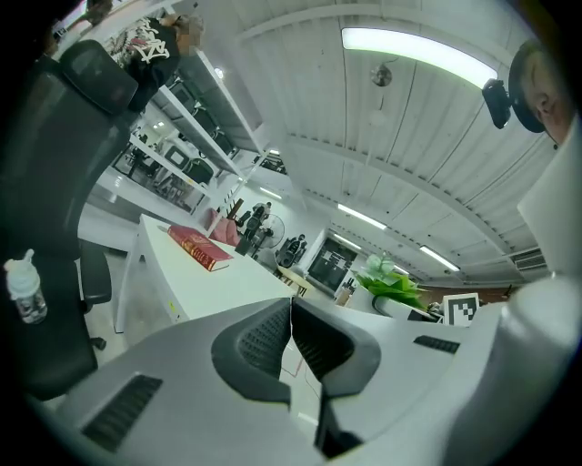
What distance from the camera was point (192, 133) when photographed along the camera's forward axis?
1.09 m

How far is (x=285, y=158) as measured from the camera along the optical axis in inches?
119.61

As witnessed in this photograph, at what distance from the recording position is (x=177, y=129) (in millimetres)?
1150

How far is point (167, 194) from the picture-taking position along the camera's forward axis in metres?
2.93

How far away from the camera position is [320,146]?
2.27 meters

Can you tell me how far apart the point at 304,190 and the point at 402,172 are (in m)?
3.00

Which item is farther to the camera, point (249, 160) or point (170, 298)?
point (249, 160)

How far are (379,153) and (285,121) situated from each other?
5.900 ft

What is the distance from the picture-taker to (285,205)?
5.28m

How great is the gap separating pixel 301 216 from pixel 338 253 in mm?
1963

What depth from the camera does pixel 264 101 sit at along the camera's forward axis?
1832 millimetres

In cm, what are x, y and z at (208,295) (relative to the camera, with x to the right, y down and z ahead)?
(-23.5, 19.3, 33.8)

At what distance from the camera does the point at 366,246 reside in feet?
15.08

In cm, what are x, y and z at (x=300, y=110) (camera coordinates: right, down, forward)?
(16.3, -197.1, 189.3)

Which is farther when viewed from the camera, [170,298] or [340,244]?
[340,244]

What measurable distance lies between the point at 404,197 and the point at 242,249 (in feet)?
9.74

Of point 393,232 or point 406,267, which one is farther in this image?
point 406,267

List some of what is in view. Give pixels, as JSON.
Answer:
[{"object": "plant", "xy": [391, 284]}]
